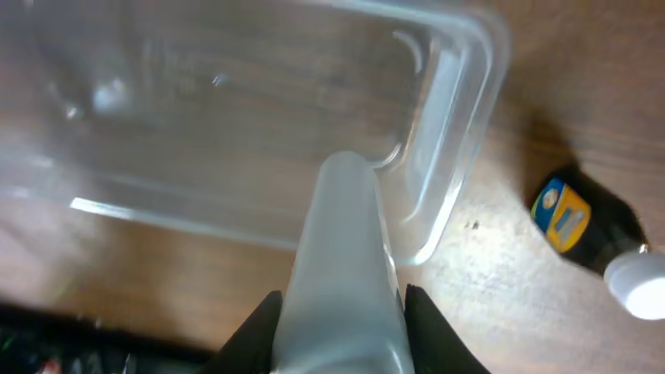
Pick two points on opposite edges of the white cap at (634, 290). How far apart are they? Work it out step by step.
Actual size ~ 3.2 cm
Edges: (634, 252), (634, 315)
Size in the image = 315 - 252 = 63 px
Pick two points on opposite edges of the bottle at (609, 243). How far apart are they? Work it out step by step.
Actual size ~ 4.3 cm
Edges: (588, 269), (634, 213)
Size in the image = sqrt((634 - 588)**2 + (269 - 213)**2) = 72 px
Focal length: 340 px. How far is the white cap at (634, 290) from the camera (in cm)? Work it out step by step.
Distance from the camera = focal length * actual size / size in the image = 340 * 3.2 / 63 = 17.3 cm
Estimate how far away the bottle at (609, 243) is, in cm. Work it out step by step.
Distance from the camera = focal length * actual size / size in the image = 340 * 4.3 / 72 = 20.3 cm
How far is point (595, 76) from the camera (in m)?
0.23
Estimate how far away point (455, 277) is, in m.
0.32
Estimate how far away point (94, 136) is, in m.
0.29
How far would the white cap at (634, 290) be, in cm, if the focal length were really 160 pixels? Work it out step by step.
Distance from the camera = focal length * actual size / size in the image = 160 * 3.2 / 63 = 8.1 cm
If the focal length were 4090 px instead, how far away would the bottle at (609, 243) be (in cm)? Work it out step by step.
Distance from the camera = focal length * actual size / size in the image = 4090 * 4.3 / 72 = 244.3 cm
